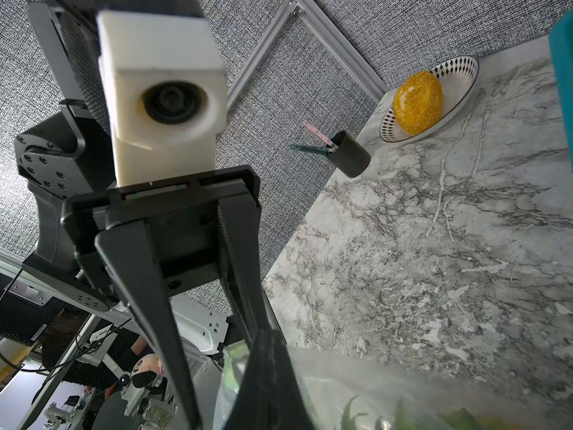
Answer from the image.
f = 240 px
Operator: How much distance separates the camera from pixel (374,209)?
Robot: Pixel (374,209) sits about 21.8 in away.
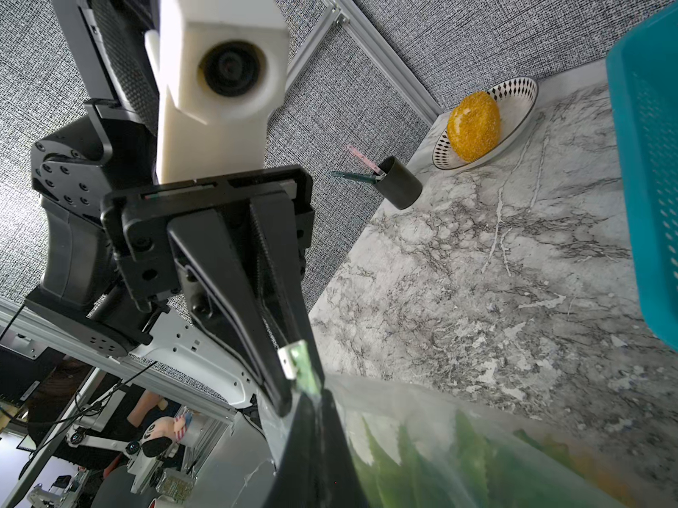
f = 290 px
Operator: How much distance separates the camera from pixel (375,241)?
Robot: Pixel (375,241) sits about 29.7 in away.
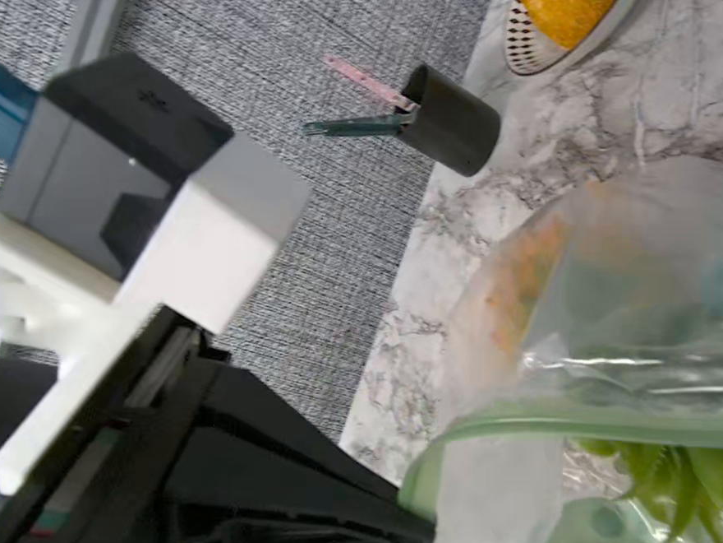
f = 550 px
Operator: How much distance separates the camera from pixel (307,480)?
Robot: Pixel (307,480) sits about 6.4 in away.
